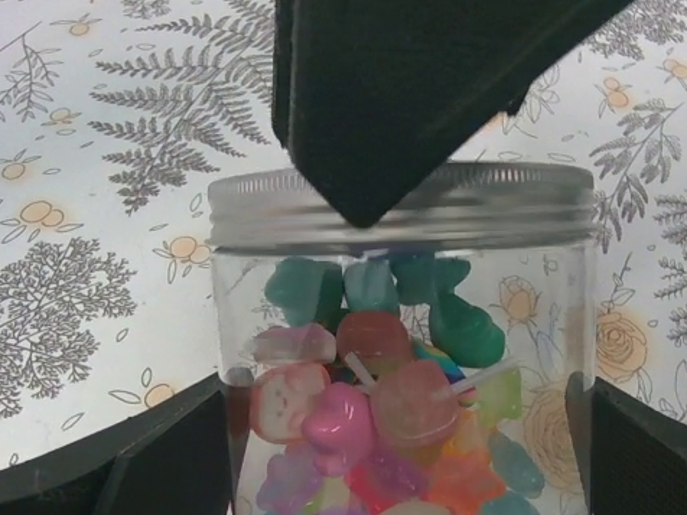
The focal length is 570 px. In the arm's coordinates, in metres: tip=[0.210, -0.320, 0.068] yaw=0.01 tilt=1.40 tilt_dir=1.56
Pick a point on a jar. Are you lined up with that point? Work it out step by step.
Jar: at (401, 357)
Going straight down, the gripper lands at: (406, 380)
Offset right in the picture ≈ -0.006 m
Offset up in the picture ≈ -0.018 m (measured parallel to the ground, though from here the point appears above the landing spot)
Picture right, in the arm's axes = (cos(yaw), sin(yaw)) = (cos(0.01), sin(0.01)) = (1.000, 0.010)
Picture up, in the arm's axes = (-sin(yaw), cos(yaw)) = (-0.010, 1.000)
Move = offset right × picture right + offset up × picture up = -0.006 × (1.000, 0.010) + (-0.018) × (-0.010, 1.000) = (-0.006, -0.018) m
New position = tip + move = (0.210, -0.320) + (-0.006, -0.018) = (0.204, -0.338) m
Distance to move = √((-0.006)² + (-0.018)²) = 0.019 m
Lined up (within 0.02 m)? 0.019 < 0.02, so yes
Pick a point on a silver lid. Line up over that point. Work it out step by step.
Silver lid: at (469, 205)
Going straight down, the gripper lands at: (406, 380)
Offset right in the picture ≈ 0.005 m
Offset up in the picture ≈ 0.007 m
Picture right, in the arm's axes = (cos(yaw), sin(yaw)) = (cos(0.01), sin(0.01)) = (1.000, 0.010)
Picture up, in the arm's axes = (-sin(yaw), cos(yaw)) = (-0.010, 1.000)
Move = offset right × picture right + offset up × picture up = 0.005 × (1.000, 0.010) + 0.007 × (-0.010, 1.000) = (0.005, 0.007) m
New position = tip + move = (0.210, -0.320) + (0.005, 0.007) = (0.215, -0.313) m
Distance to move = √(0.005² + 0.007²) = 0.009 m
Lined up before moving (within 0.02 m)? 0.009 < 0.02, so yes
